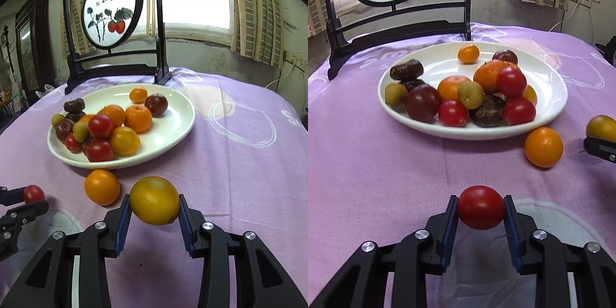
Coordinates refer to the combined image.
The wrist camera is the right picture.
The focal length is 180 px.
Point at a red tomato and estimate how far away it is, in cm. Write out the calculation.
Location: (481, 207)
Opposite edges: (457, 208), (505, 208)
Size in pixels = 505 - 457 = 48 px
True size: about 2.9 cm
Distance from the camera = focal length * true size / size in pixels = 180 * 2.9 / 48 = 10.9 cm
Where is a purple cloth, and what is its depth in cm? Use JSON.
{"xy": [351, 169], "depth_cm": 15.5}
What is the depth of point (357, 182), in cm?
14.7
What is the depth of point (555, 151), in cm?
15.3
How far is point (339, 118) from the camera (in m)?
0.20
